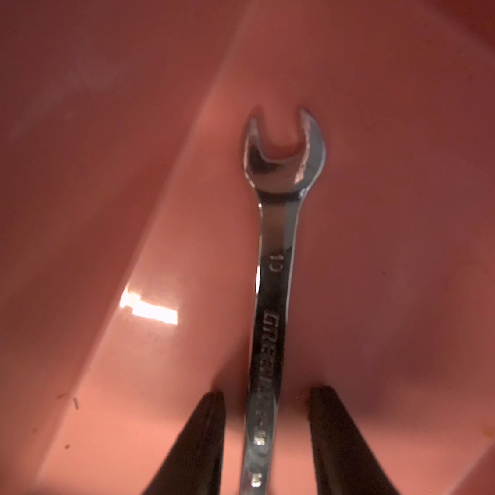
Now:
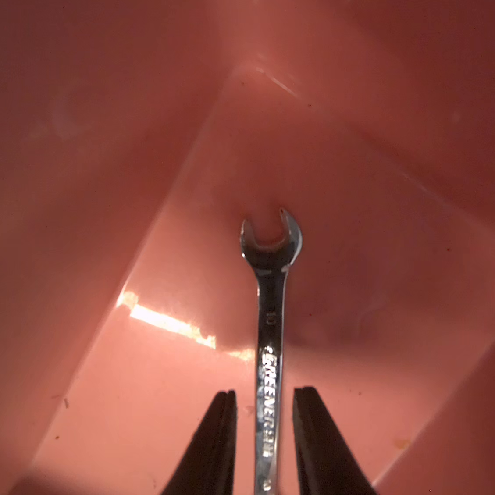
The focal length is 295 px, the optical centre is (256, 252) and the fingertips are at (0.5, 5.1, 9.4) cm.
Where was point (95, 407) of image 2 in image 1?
[106, 411]
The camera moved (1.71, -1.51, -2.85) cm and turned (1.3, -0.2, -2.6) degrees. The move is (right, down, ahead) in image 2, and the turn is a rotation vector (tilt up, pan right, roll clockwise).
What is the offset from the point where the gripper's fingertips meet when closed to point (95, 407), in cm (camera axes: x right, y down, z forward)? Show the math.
Match in image 1: (106, 411)
Lens distortion: small
Without the rotation = (106, 411) rotated by (-1.3, 0.2, 2.6) degrees = (98, 412)
Shift in y = 412 − 407 = 5 px, too small to triangulate
Depth by eye ≈ 12.0 cm
Right of the camera ≈ -6.5 cm
Down from the camera ≈ 5.9 cm
From the fingertips = (right, down, depth) − fingertips = (-6.5, 5.9, 12.0) − (0.5, 5.1, 9.4) = (-7.0, 0.8, 2.6) cm
Between the fingers? no
